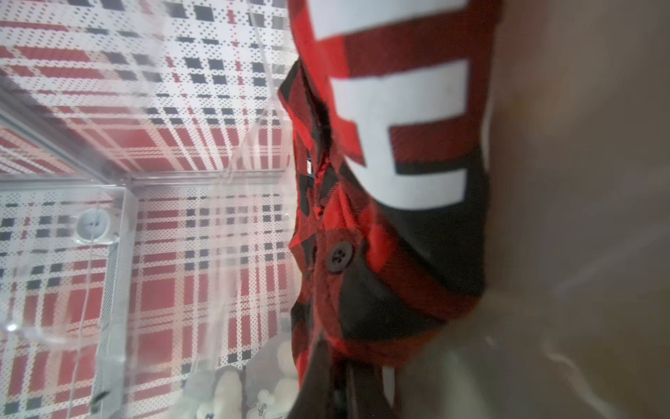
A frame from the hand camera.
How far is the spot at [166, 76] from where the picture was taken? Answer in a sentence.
Relative to the camera, the spot at [166, 76] sits at a depth of 39.6 centimeters.
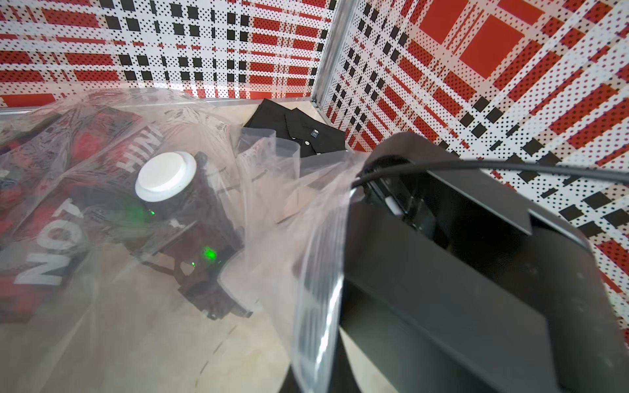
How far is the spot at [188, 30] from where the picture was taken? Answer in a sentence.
Relative to the camera, the spot at [188, 30] sits at a depth of 48.3 centimeters.
